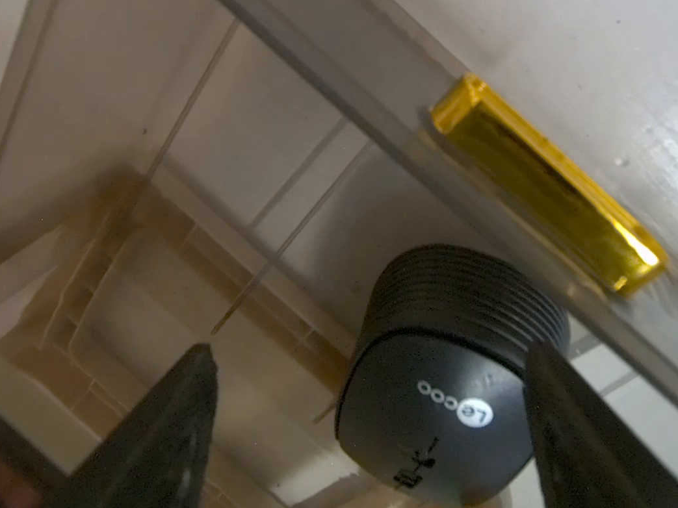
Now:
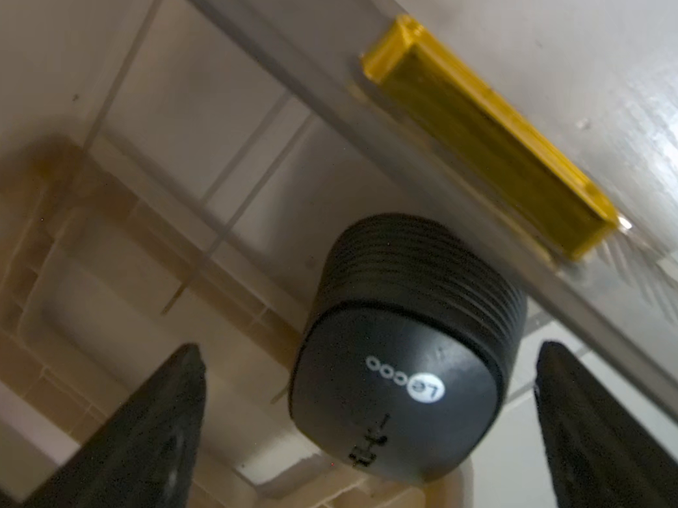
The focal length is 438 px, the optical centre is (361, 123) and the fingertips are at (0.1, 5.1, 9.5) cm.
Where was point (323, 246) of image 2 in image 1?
[370, 273]
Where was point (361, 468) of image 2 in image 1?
[403, 489]
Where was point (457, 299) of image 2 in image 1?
[505, 328]
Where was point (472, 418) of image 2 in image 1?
[516, 443]
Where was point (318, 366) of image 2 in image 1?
[368, 389]
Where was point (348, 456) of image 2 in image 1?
[393, 478]
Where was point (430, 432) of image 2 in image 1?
[475, 456]
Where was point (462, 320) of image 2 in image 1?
[510, 348]
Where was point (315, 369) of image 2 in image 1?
[365, 392]
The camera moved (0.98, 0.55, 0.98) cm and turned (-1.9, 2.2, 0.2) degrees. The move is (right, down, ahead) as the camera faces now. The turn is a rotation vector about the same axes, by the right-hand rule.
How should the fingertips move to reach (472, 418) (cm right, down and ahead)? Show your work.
Same point in image 1: (516, 443)
Lens distortion: small
Corrected for the turn = (516, 443) rotated by (1.9, -2.2, -0.2) degrees = (495, 417)
Parallax in x = 495 - 472 = 23 px
Pixels from centre = 495 - 361 = 134 px
Depth = (focal length · move right - pixels from centre · move ahead) / parallax = (438 · 0.98 - 134 · 0.98) / 23 = (429.24 - 131.32) / 23 = 297.92 / 23 = 13.0 cm
Right of the camera ≈ 3.3 cm
Down from the camera ≈ 8.2 cm
From the fingertips = (right, down, depth) - fingertips = (3.3, 8.2, 13.0) - (0.1, 5.1, 9.5) = (3.2, 3.1, 3.5) cm
Is that point where the fingertips would close? no
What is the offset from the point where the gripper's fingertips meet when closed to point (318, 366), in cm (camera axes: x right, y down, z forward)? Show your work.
Same point in image 1: (368, 389)
Lens distortion: small
Corrected for the turn = (368, 389) rotated by (1.9, -2.2, -0.2) degrees = (352, 370)
Parallax in x = 352 - 318 = 34 px
Pixels from centre = 352 - 361 = -9 px
Depth = (focal length · move right - pixels from centre · move ahead) / parallax = (438 · 0.98 - (-9) · 0.98) / 34 = (429.24 - (-8.82)) / 34 = 438.06 / 34 = 12.9 cm
Right of the camera ≈ -1.3 cm
Down from the camera ≈ 6.7 cm
From the fingertips = (right, down, depth) - fingertips = (-1.3, 6.7, 12.9) - (0.1, 5.1, 9.5) = (-1.4, 1.6, 3.4) cm
Is that point where the fingertips would close? no
